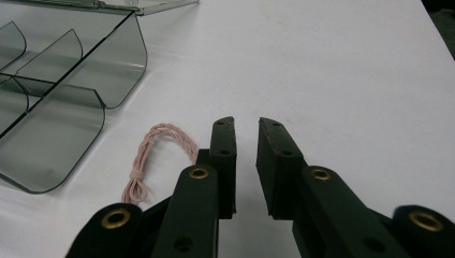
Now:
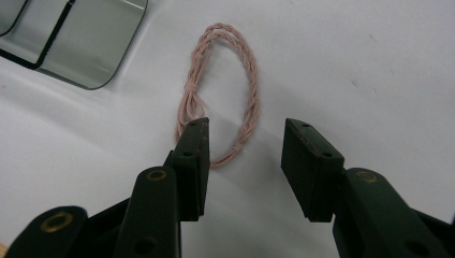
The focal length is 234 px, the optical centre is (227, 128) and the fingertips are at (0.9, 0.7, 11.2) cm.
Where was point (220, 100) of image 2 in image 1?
[165, 184]
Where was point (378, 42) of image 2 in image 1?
[294, 123]
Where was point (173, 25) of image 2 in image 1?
[124, 136]
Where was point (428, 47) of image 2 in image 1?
[335, 120]
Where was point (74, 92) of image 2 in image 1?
[17, 205]
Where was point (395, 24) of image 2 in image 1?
[303, 109]
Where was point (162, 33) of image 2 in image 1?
[114, 143]
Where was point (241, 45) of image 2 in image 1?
[182, 137]
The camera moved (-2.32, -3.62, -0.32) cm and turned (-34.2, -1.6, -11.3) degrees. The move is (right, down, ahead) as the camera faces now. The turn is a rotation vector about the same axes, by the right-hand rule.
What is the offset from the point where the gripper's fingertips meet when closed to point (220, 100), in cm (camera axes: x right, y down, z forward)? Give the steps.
Match in image 1: (165, 184)
Lens distortion: small
Without the rotation = (165, 184) rotated by (34.2, 1.6, 11.3) degrees = (173, 27)
Parallax in y = 27 - 100 = -73 px
Pixels from centre = 27 - 128 = -101 px
Depth = (focal length * move down - pixels from centre * move ahead) / parallax = (234 * (-3.62) - (-101) * (-0.32)) / (-73) = (-847.08 - 32.32) / (-73) = -879.4 / (-73) = 12.0 cm
Right of the camera = (x - centre x) * depth / focal length = (220 - 227) * 12.0 / 234 = -0.4 cm
Down from the camera = (y - centre y) * depth / focal length = (100 - 128) * 12.0 / 234 = -1.4 cm
Offset = (right, down, depth) - fingertips = (-0.4, -1.4, 12.0) - (0.9, 0.7, 11.2) = (-1.3, -2.1, 0.8) cm
Between the fingers? maybe
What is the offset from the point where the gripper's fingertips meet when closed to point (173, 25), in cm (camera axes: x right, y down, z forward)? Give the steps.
Match in image 1: (124, 136)
Lens distortion: small
Without the rotation = (124, 136) rotated by (34.2, 1.6, 11.3) degrees = (127, -44)
Parallax in y = -44 - 25 = -69 px
Pixels from centre = -44 - 128 = -172 px
Depth = (focal length * move down - pixels from centre * move ahead) / parallax = (234 * (-3.62) - (-172) * (-0.32)) / (-69) = (-847.08 - 55.04) / (-69) = -902.12 / (-69) = 13.1 cm
Right of the camera = (x - centre x) * depth / focal length = (173 - 227) * 13.1 / 234 = -3.0 cm
Down from the camera = (y - centre y) * depth / focal length = (25 - 128) * 13.1 / 234 = -5.8 cm
Offset = (right, down, depth) - fingertips = (-3.0, -5.8, 13.1) - (0.9, 0.7, 11.2) = (-3.9, -6.5, 1.9) cm
Between the fingers? no
